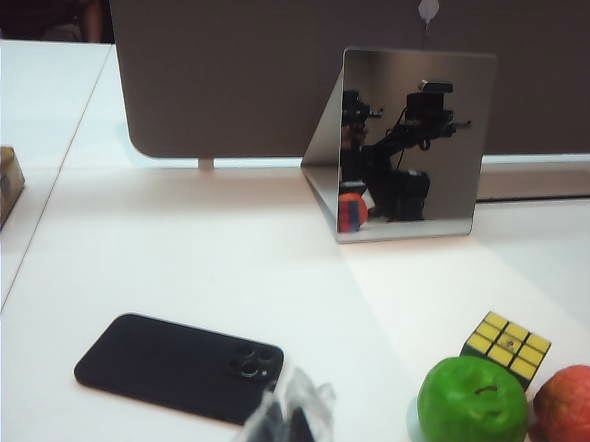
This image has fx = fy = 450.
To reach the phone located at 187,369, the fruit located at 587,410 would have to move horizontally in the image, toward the left.
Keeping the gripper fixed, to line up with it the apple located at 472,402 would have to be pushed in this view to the left.
